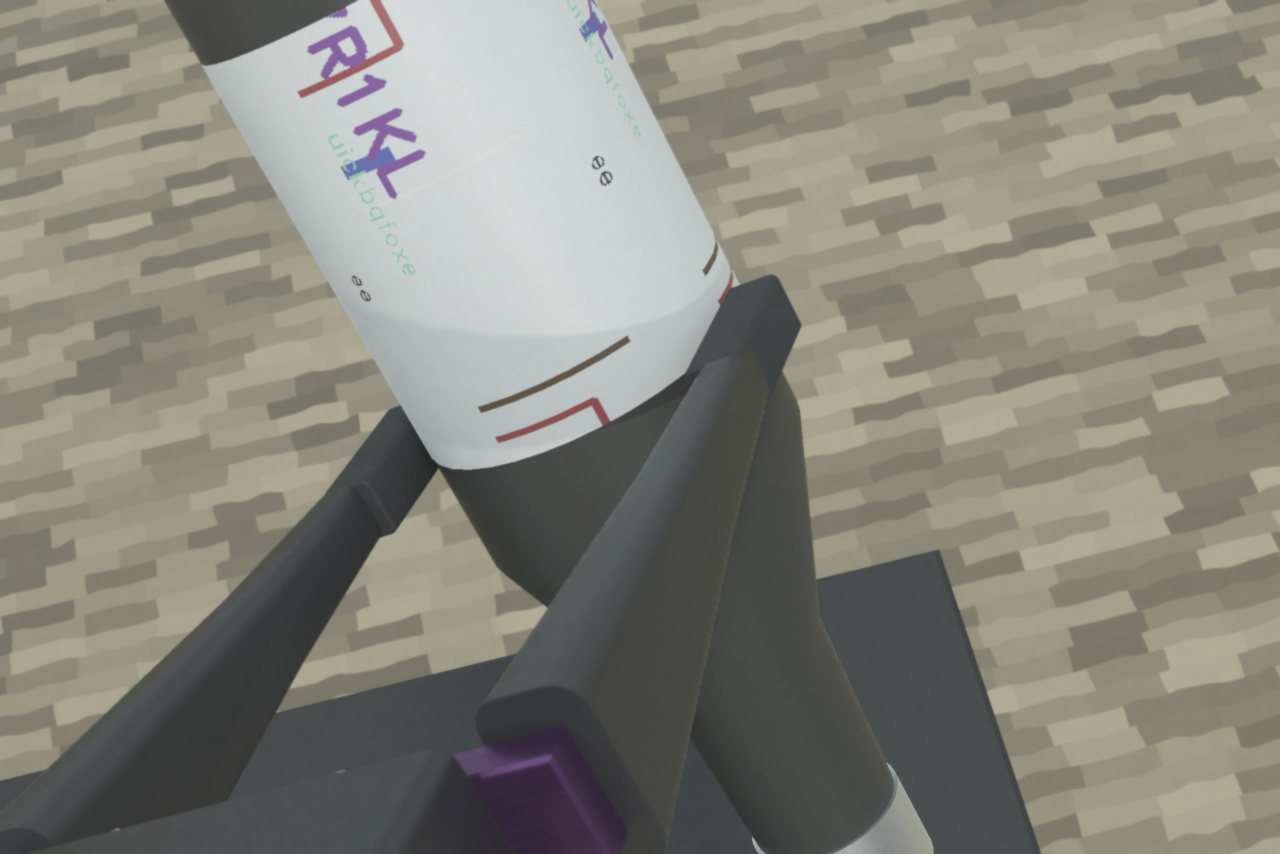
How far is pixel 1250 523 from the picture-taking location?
1.483 metres

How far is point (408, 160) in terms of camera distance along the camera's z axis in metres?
0.299

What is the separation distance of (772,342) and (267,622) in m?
0.089

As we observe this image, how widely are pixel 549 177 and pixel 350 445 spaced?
1.310 m

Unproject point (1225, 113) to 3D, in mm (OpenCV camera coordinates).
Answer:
(486, -260, 1669)

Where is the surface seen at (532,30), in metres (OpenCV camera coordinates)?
(-0.016, -0.059, 0.301)

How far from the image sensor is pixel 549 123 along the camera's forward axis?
0.994ft

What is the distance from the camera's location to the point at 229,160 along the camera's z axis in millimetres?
1752

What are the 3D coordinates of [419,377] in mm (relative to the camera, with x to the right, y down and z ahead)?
(-35, -8, 320)

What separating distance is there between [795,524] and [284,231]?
1416mm

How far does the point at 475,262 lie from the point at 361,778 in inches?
4.18

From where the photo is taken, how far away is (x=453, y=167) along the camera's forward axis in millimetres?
300

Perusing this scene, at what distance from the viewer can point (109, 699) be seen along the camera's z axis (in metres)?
1.506

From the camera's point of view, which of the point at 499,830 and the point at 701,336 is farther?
the point at 701,336

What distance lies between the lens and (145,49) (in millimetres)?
1826

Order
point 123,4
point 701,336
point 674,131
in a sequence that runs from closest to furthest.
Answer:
point 701,336
point 674,131
point 123,4

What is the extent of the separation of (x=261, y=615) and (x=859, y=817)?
123mm

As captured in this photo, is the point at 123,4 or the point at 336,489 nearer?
the point at 336,489

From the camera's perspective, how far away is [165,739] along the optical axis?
0.276 metres

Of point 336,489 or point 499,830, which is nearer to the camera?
point 499,830

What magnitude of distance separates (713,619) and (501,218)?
78mm

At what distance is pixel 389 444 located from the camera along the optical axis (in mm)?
341

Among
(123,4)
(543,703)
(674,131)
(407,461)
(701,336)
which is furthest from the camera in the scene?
(123,4)
